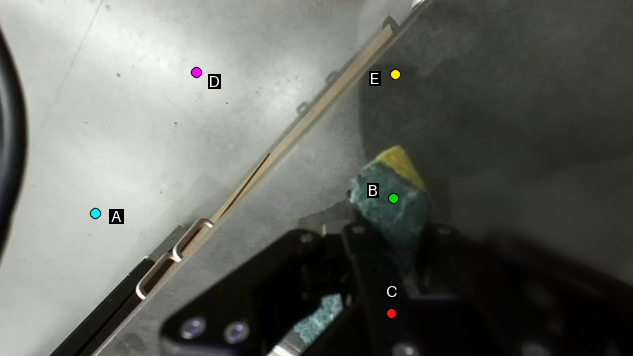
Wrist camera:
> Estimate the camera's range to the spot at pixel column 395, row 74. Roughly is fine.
18 centimetres
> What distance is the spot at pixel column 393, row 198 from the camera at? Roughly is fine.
14 centimetres
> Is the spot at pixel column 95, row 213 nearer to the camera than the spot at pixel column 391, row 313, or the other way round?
the spot at pixel column 391, row 313
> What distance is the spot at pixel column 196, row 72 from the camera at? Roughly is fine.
113 centimetres
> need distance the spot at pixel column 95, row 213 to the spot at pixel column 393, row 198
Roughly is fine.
157 centimetres
